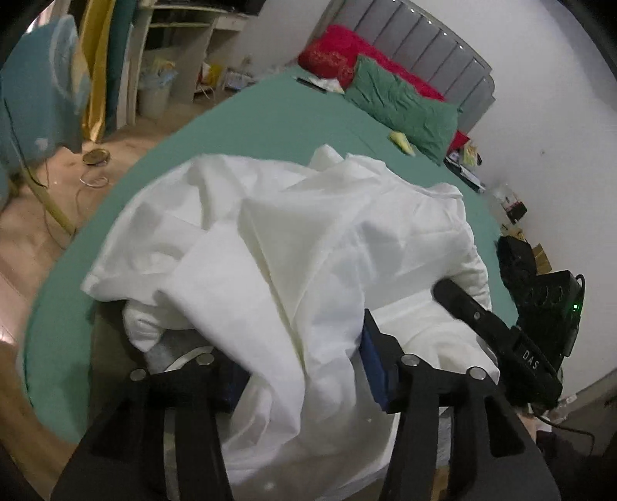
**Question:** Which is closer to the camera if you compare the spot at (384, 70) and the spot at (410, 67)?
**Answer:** the spot at (384, 70)

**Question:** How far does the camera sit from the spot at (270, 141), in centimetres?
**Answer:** approx. 43.4 cm

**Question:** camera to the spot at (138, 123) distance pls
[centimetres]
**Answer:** approx. 93.1 cm

